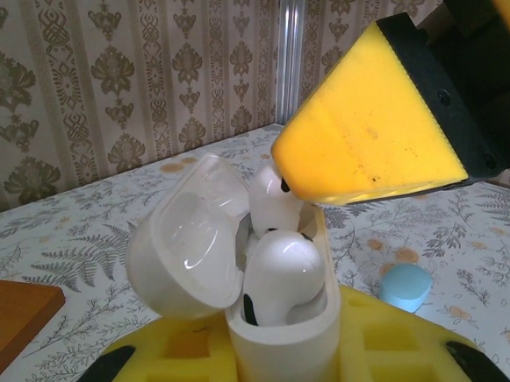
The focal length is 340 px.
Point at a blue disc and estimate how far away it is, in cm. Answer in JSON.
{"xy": [405, 286], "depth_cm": 32.7}
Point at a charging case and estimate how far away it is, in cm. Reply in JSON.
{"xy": [290, 316], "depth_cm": 6.0}
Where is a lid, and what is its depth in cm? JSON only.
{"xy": [189, 243], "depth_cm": 5.8}
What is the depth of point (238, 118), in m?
0.776
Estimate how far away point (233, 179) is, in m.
0.098
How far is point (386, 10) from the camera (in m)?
0.671
